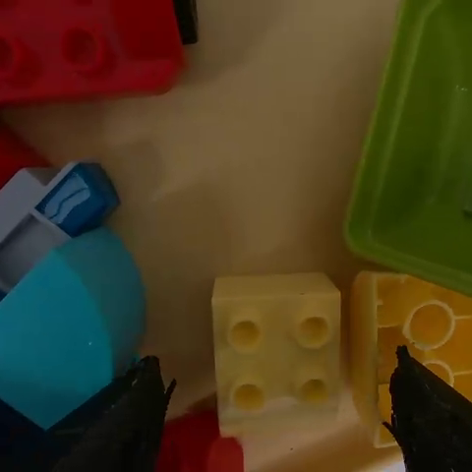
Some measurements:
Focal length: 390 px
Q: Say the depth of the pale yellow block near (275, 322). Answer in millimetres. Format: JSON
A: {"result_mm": 98}
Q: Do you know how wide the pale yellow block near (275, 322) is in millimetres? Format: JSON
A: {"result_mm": 32}
